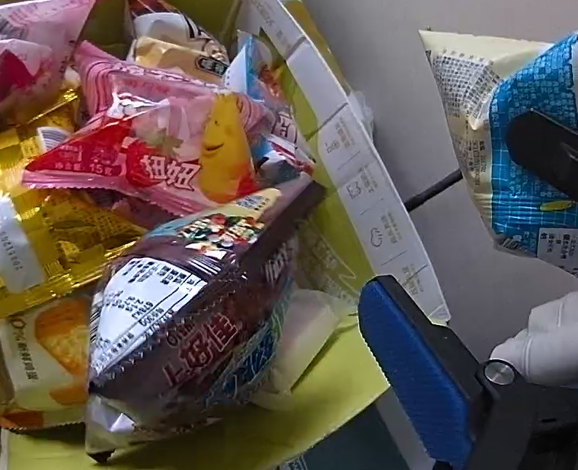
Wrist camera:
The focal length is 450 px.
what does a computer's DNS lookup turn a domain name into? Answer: an IP address
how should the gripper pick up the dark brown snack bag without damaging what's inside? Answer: Pinch it lightly by the sealed edge and lift slowly so the contents don't get crushed.
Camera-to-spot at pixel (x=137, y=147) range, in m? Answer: 0.17 m
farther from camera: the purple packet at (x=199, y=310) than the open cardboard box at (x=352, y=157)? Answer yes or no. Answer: no
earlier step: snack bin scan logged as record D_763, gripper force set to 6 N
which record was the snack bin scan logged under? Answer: record D_763
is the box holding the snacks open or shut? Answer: It's open, with the snack packets showing inside.
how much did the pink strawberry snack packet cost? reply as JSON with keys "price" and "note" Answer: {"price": null, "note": "can't tell the price from the photo"}
